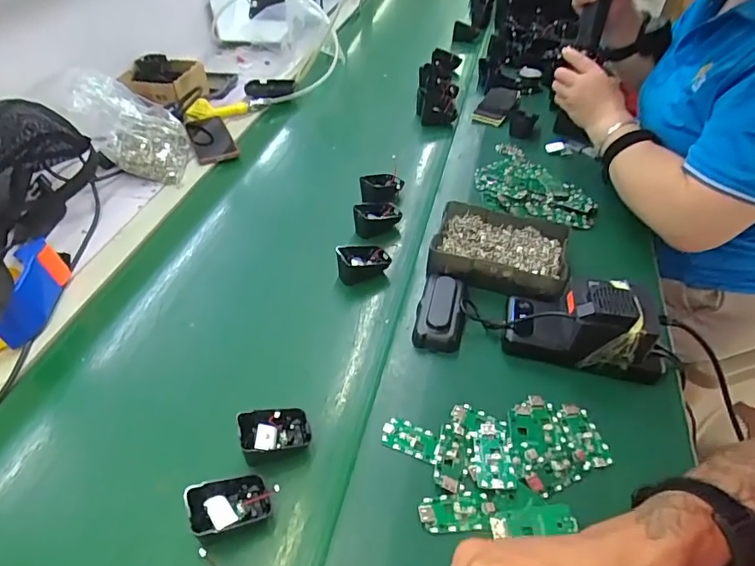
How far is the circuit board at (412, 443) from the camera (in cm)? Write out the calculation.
Opposite edges: (382, 427), (436, 449)
Actual size: about 5.5 cm
Apparent size = sqrt((436 - 382)^2 + (449 - 427)^2) = 58 px
Focal length: about 500 px
Distance = focal length * actual size / apparent size = 500 * 5.5 / 58 = 47.4 cm
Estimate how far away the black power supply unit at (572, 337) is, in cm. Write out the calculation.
Opposite edges: (506, 305), (659, 336)
Actual size: about 16.5 cm
Apparent size = sqrt((659 - 506)^2 + (336 - 305)^2) = 156 px
Distance = focal length * actual size / apparent size = 500 * 16.5 / 156 = 52.9 cm
